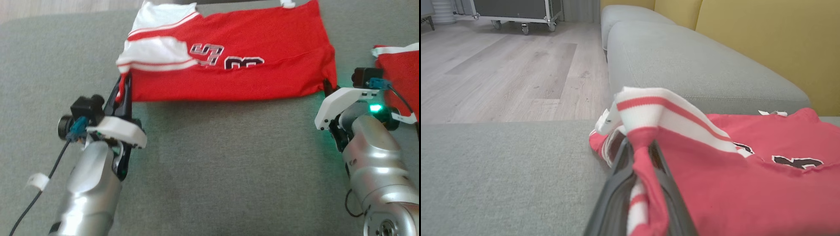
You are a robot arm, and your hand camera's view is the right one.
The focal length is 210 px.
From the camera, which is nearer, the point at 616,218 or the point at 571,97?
the point at 616,218

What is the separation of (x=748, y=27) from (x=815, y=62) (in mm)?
388

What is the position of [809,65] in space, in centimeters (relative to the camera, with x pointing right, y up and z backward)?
(58.0, 17.3, -64.0)

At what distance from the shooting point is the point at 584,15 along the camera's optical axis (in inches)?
125.02

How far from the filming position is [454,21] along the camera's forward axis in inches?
95.26

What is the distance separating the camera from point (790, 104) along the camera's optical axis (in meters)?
0.549

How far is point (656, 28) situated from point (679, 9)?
29.70 inches

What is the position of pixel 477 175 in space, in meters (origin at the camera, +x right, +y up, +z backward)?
(-0.148, -0.056, -0.198)

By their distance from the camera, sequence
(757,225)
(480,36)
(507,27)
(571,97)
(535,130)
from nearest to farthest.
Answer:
(757,225) → (535,130) → (571,97) → (480,36) → (507,27)

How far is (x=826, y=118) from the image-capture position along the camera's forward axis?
423mm

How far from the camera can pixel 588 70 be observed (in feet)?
4.938

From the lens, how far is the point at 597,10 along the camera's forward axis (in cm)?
315.6

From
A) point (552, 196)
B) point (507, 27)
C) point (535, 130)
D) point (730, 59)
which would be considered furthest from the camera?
point (507, 27)

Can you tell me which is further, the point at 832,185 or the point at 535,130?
the point at 535,130

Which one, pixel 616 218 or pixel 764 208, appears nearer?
pixel 616 218

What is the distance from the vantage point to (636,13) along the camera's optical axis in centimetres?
180.4

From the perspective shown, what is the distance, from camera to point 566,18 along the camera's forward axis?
3164 millimetres

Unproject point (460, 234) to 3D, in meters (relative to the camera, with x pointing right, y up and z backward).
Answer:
(-0.125, -0.085, -0.147)

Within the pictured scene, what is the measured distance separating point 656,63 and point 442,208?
56.3cm

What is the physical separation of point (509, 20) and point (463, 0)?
1337 mm

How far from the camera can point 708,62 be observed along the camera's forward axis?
2.090ft

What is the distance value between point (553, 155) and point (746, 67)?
2.176 feet

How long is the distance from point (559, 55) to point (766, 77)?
1.541 metres
